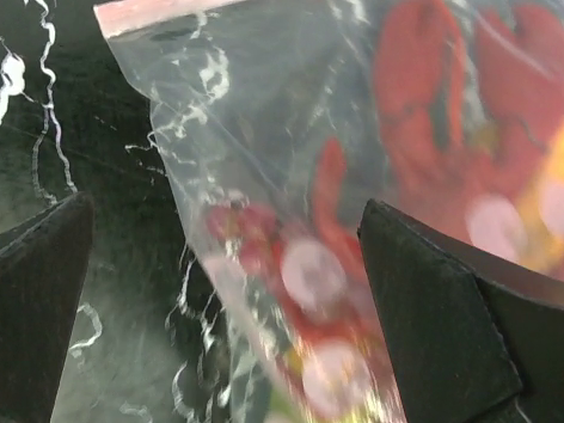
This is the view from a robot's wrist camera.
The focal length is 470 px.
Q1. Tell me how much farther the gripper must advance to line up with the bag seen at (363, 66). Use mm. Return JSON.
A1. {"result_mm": 130}

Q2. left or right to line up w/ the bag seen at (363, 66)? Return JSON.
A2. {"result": "right"}

